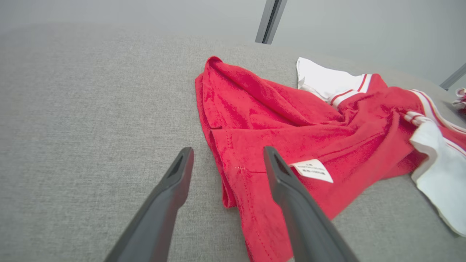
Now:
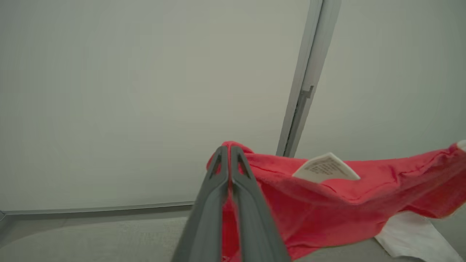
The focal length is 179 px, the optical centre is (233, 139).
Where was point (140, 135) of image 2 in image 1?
out of view
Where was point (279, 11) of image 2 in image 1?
out of view
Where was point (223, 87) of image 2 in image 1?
out of view
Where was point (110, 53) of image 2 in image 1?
out of view
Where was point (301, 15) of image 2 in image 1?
out of view
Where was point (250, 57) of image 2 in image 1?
out of view
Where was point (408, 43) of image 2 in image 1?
out of view
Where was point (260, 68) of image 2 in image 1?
out of view
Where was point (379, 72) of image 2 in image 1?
out of view
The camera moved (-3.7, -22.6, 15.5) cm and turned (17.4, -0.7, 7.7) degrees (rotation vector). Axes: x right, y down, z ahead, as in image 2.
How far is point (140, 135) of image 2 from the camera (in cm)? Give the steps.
In image 1: out of view, so can't triangulate
Estimated depth: about 45.0 cm
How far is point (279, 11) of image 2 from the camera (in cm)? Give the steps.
In image 1: out of view, so can't triangulate
Estimated depth: about 36.5 cm
